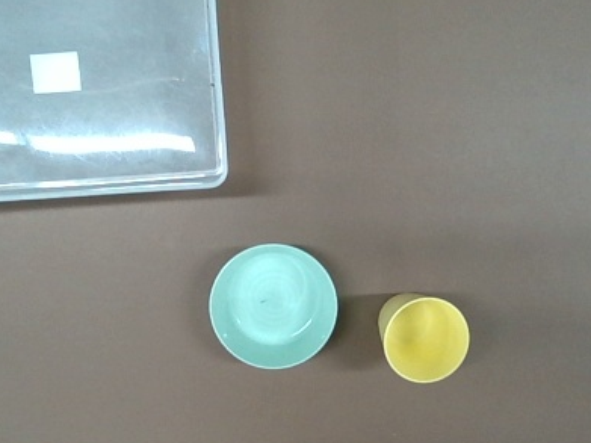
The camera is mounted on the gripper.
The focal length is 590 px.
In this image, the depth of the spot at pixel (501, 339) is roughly 59 centimetres.
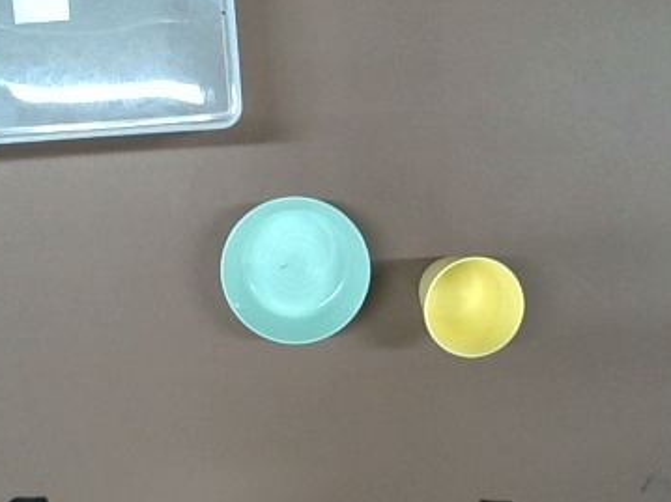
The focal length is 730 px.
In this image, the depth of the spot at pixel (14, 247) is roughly 60 centimetres.
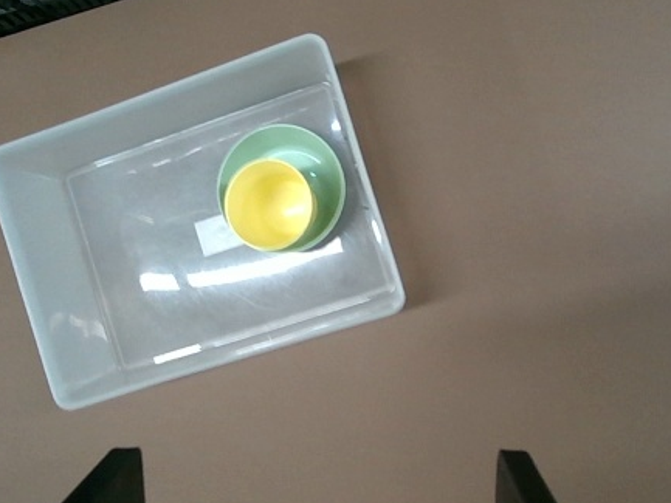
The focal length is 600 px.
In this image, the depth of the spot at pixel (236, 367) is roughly 60 centimetres.
